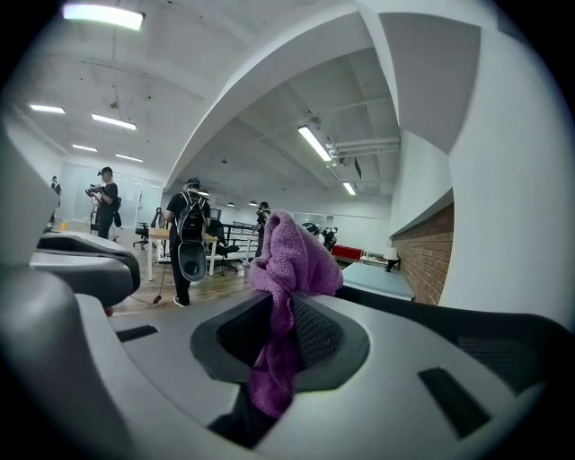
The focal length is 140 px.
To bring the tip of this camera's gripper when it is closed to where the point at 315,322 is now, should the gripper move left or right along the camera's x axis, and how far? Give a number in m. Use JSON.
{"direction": "right", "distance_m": 0.028}

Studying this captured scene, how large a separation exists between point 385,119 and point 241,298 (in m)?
2.877

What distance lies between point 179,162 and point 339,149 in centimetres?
333.9

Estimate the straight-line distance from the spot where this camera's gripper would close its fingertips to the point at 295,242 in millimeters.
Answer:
44

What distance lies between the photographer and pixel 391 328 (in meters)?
0.046

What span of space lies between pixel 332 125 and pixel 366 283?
273.8 cm

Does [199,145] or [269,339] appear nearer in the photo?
[269,339]

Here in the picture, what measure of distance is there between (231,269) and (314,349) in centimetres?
354.8

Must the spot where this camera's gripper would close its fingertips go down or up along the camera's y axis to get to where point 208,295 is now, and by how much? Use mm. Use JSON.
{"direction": "down", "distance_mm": 1053}

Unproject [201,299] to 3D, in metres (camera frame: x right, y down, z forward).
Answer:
(-1.224, 1.101, 1.724)

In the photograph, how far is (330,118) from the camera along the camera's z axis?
2.018 meters

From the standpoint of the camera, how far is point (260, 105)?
2.016 metres

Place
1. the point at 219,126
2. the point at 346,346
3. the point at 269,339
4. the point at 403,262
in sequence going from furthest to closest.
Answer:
the point at 403,262 → the point at 219,126 → the point at 269,339 → the point at 346,346

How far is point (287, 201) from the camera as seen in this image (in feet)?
17.715

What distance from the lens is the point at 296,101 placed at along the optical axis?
1813 millimetres

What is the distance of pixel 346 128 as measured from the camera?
2142 mm

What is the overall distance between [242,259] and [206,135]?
314.0 cm

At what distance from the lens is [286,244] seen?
11.3 centimetres

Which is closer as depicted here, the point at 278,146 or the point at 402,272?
the point at 402,272

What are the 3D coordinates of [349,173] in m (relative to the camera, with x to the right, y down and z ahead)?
(1.719, -1.378, 3.183)

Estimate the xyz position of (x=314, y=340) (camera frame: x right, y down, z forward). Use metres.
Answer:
(0.021, 0.074, 0.072)

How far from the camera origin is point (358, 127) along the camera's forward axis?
6.630 feet

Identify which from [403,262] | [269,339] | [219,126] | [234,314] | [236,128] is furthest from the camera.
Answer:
[236,128]

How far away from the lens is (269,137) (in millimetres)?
2933

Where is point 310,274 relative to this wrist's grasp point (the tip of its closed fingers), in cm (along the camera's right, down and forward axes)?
(3.2, -1.0, 1.1)

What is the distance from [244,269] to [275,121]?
141.33 inches

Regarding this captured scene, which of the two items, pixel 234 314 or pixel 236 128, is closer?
pixel 234 314
